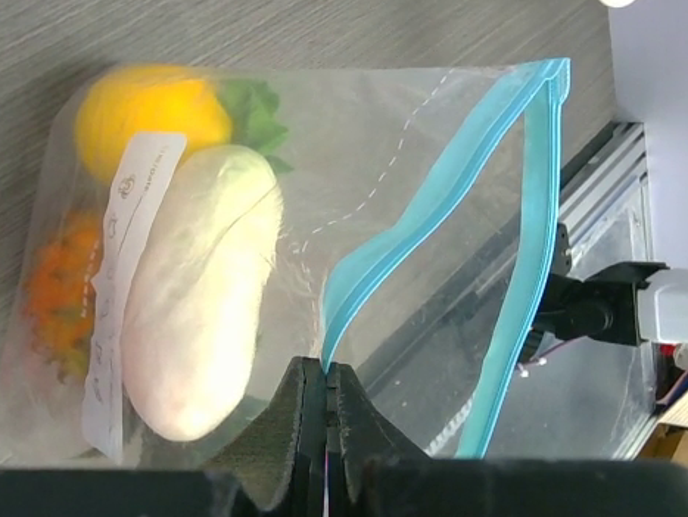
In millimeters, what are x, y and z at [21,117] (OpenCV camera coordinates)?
(-170, -74, 305)

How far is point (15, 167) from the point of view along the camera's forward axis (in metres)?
0.308

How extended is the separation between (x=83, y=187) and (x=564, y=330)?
463 millimetres

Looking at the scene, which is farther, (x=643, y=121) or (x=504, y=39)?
(x=643, y=121)

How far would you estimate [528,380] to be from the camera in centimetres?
70.4

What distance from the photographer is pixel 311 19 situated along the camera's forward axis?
0.411 metres

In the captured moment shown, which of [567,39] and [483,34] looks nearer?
[483,34]

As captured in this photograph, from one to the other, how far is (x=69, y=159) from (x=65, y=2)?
8.8 centimetres

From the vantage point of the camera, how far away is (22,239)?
31.6 cm

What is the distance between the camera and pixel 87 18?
1.045ft

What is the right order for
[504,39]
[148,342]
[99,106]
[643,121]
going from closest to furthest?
1. [148,342]
2. [99,106]
3. [504,39]
4. [643,121]

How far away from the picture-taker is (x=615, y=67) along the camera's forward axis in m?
0.742

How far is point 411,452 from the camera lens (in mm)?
85

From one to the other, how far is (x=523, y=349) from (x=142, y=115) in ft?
1.799

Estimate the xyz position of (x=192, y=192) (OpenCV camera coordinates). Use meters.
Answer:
(-0.060, -0.026, 0.231)

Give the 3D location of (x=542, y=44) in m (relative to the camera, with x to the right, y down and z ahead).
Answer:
(0.198, -0.212, 0.591)

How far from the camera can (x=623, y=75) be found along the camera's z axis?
2.444 feet

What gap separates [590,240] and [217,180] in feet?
2.015

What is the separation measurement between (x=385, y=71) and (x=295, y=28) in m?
0.080

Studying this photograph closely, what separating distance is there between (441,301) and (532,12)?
29.1 cm

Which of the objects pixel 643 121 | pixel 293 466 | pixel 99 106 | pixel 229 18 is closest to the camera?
pixel 293 466

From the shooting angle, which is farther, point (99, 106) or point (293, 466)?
point (99, 106)

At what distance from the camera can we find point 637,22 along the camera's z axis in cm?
69.5
